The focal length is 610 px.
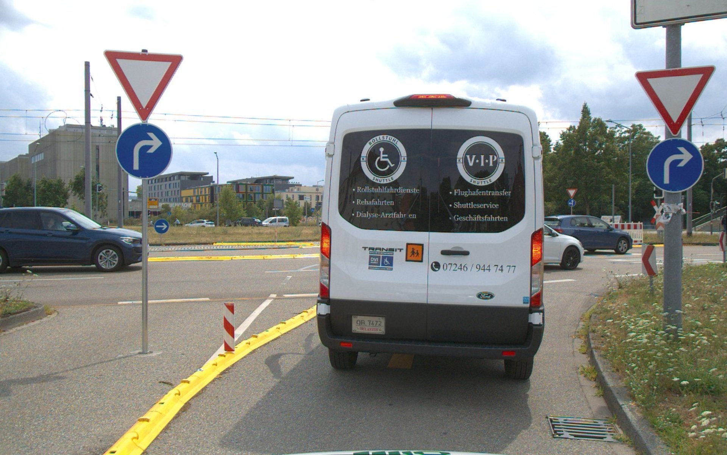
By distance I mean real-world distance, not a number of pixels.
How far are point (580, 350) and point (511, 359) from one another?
2685 mm

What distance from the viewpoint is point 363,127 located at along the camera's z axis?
5228 millimetres

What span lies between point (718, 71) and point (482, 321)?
14.0 feet

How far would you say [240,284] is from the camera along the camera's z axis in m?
13.3

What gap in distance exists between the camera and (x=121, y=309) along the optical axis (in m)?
9.97

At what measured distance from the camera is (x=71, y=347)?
23.1ft

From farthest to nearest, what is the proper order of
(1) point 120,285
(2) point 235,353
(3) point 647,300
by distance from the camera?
(1) point 120,285
(3) point 647,300
(2) point 235,353

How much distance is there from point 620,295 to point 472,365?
16.2 ft

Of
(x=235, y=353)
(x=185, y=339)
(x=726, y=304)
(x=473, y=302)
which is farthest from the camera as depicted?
(x=726, y=304)

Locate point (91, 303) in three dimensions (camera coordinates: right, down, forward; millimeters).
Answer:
(-4852, 1326, 10652)

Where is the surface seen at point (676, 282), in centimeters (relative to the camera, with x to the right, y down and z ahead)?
(555, 101, 1104)

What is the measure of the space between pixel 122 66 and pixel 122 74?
0.08 metres

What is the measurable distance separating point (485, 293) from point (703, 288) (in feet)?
27.7

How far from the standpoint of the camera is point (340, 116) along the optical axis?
535cm

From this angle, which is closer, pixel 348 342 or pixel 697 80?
pixel 348 342

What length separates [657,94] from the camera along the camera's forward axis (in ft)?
23.2

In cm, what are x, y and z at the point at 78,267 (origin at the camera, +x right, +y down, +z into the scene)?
(-730, 103, 1532)

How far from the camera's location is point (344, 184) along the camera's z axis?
523cm

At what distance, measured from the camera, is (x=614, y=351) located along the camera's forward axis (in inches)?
249

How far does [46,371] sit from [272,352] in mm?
2240

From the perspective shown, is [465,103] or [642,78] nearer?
[465,103]

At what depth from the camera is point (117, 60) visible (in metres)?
6.70

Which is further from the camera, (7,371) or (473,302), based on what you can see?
(7,371)
